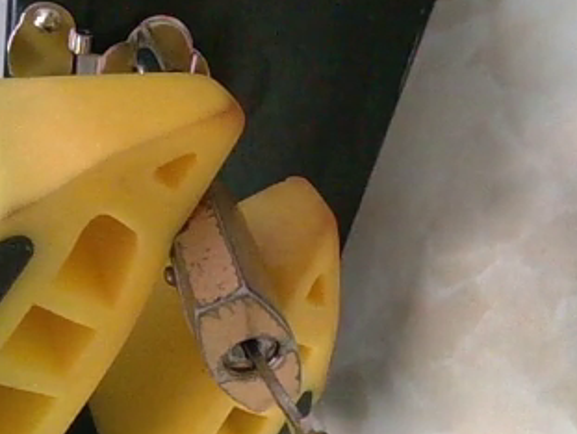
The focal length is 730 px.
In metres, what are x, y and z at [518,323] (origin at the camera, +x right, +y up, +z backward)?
(0.039, -0.018, -0.121)

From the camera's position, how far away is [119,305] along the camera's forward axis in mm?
99

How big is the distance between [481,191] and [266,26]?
2.14 inches

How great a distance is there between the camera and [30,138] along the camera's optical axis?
3.77 inches

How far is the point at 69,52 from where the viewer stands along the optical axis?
135 millimetres

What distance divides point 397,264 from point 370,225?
1.9cm

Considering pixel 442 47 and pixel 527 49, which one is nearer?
pixel 527 49

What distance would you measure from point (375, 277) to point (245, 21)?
0.067 m

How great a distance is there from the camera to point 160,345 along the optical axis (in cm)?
12.9

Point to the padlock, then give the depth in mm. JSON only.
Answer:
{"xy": [219, 293], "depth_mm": 94}

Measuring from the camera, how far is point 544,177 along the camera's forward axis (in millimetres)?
118

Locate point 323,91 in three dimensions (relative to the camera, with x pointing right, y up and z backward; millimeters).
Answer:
(8, 28, -163)

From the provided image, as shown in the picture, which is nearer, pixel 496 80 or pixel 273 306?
pixel 273 306

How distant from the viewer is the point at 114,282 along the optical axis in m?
0.099

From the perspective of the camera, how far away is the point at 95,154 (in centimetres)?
9.3

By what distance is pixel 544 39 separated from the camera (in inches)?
4.78

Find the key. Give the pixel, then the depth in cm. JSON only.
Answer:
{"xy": [290, 405], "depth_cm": 10.5}

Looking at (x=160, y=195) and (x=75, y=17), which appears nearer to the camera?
(x=160, y=195)

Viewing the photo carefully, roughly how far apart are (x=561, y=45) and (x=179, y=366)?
0.083 m
